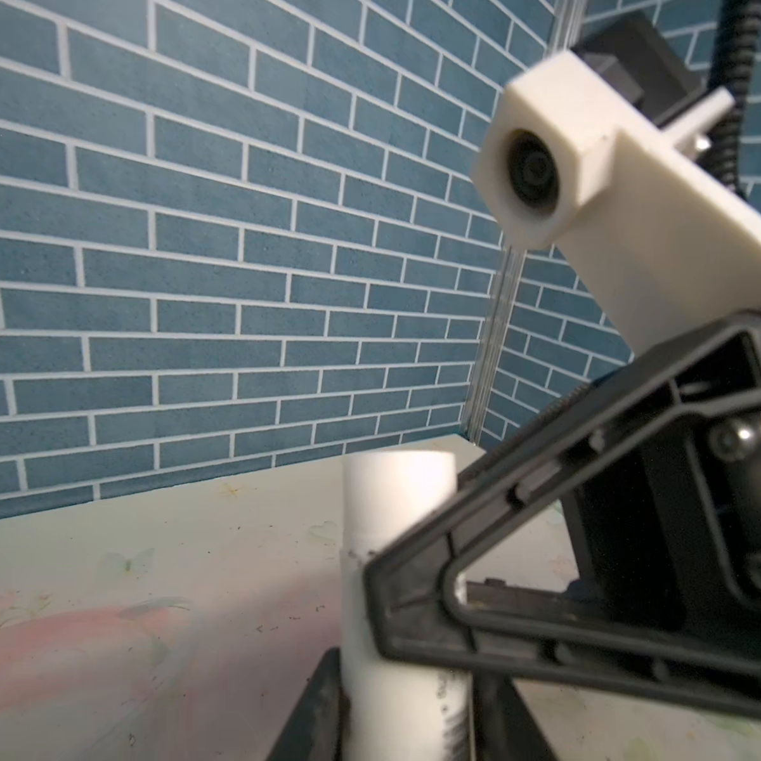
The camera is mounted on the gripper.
<question>How far off is the white glue stick at (x=406, y=720) from the hand's fingertips?</question>
<answer>1.9 cm</answer>
